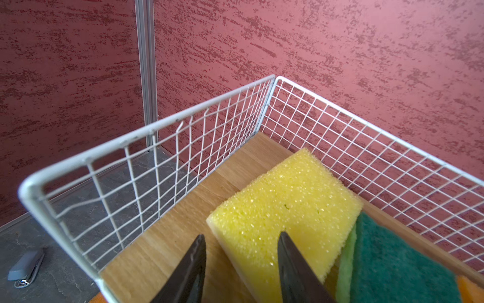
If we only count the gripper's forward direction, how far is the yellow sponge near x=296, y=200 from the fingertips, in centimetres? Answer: roughly 3.3 centimetres
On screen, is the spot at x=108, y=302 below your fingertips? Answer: yes
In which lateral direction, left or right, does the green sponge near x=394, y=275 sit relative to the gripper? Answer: right
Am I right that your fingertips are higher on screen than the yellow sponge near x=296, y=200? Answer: no
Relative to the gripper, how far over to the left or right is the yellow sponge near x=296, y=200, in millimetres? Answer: 43 millimetres to the right
